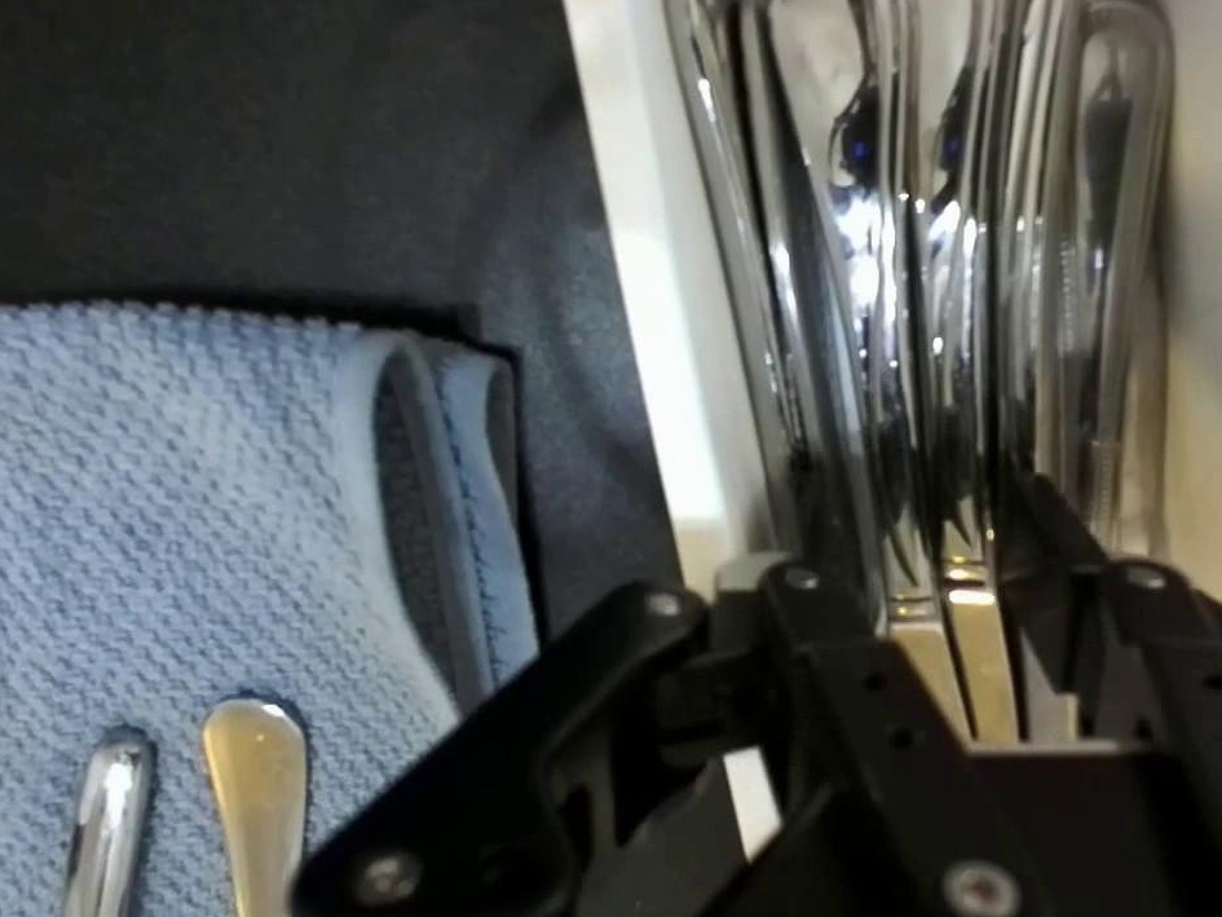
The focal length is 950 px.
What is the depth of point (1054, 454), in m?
0.177
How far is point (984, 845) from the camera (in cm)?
7.3
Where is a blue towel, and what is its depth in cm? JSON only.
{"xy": [215, 479], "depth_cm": 17.1}
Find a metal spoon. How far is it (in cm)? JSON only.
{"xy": [250, 731], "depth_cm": 18.9}
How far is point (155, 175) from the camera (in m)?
0.178
